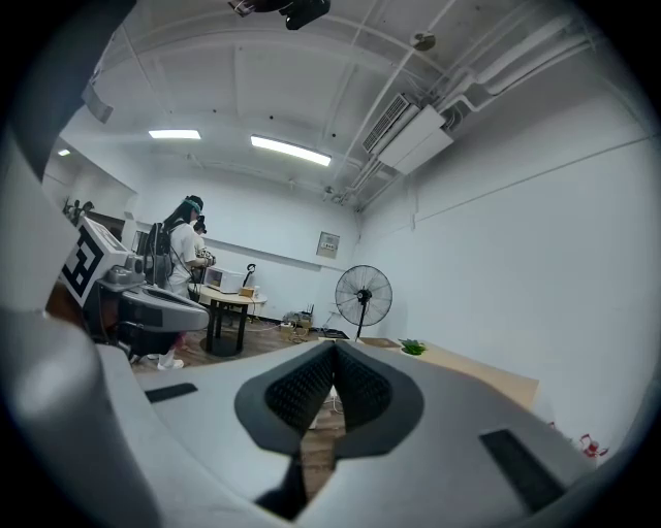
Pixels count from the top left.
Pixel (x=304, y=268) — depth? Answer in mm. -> Its depth is about 3235 mm.
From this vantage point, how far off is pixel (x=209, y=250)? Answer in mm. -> Its depth is about 2739 mm.
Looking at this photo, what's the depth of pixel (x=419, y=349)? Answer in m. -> Its depth is about 0.653 m.
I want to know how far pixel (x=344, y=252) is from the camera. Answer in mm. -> Maybe 3394 mm.
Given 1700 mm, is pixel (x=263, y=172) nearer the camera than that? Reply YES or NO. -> NO.
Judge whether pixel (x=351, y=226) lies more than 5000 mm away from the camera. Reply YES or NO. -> NO.
